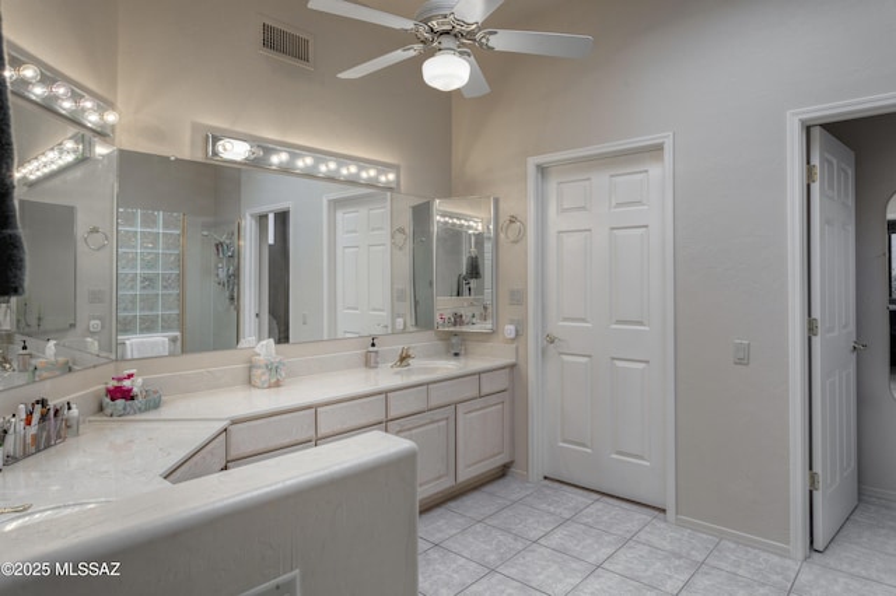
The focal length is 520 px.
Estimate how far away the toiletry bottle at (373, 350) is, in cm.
326.8
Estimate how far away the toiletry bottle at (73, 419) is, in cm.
184.6
